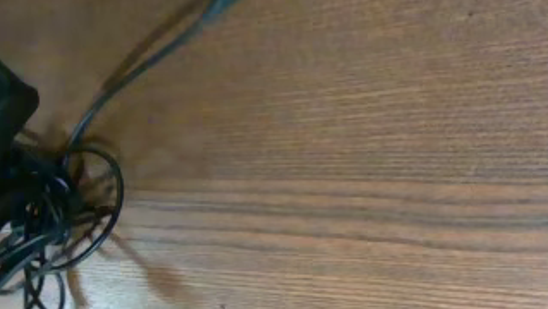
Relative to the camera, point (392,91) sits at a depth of 24.7 centimeters.
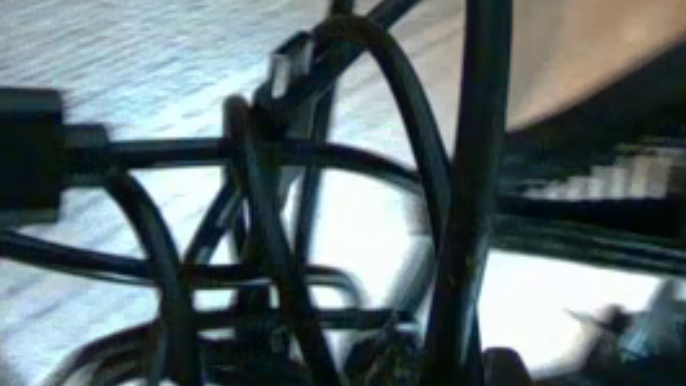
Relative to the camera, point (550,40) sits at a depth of 43.3 centimeters.
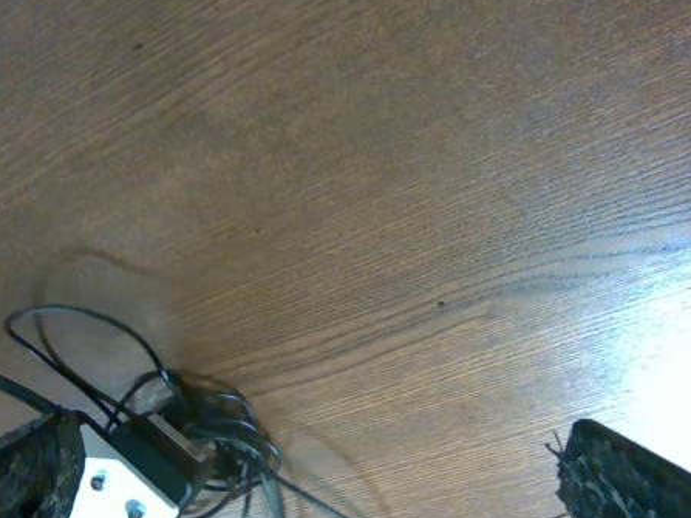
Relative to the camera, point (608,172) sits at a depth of 24.8 centimeters.
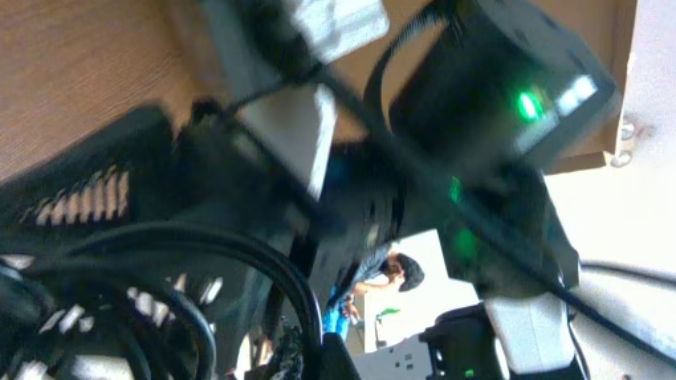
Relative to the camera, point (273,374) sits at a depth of 7.1 centimeters.
